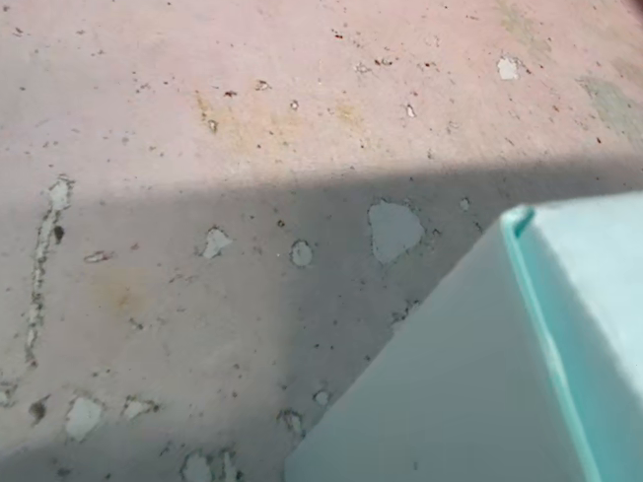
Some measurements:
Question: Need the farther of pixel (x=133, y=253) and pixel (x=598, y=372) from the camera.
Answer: Pixel (x=133, y=253)

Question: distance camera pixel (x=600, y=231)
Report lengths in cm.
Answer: About 7.9 cm

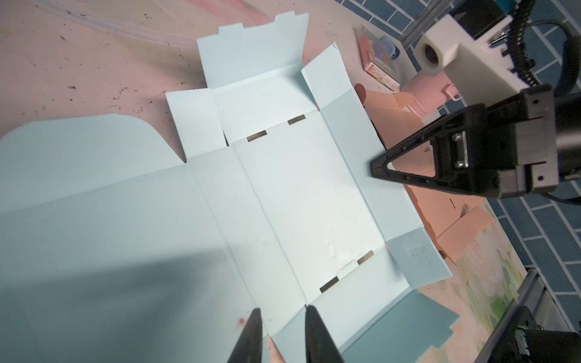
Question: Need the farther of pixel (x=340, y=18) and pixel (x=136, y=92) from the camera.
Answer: Pixel (x=340, y=18)

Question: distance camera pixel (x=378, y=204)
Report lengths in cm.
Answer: About 21.0 cm

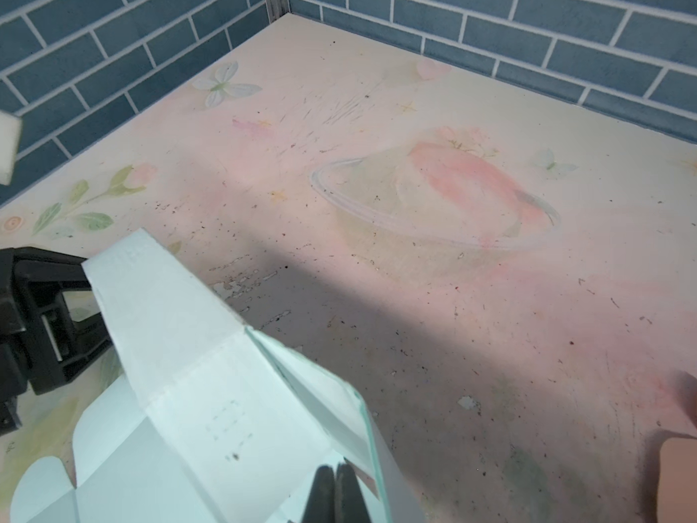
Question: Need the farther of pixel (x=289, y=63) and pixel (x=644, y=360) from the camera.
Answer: Pixel (x=289, y=63)

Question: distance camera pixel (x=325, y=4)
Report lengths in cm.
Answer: About 65.6 cm

